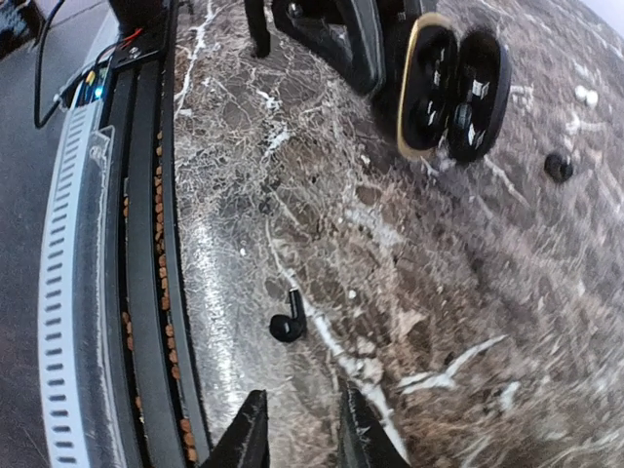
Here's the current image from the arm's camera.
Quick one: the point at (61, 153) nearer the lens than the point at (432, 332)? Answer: No.
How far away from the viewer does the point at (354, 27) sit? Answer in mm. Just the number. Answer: 109
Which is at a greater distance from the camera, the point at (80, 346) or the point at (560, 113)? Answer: point at (560, 113)
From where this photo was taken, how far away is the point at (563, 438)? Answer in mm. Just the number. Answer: 135
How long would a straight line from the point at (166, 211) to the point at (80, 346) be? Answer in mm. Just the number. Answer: 113
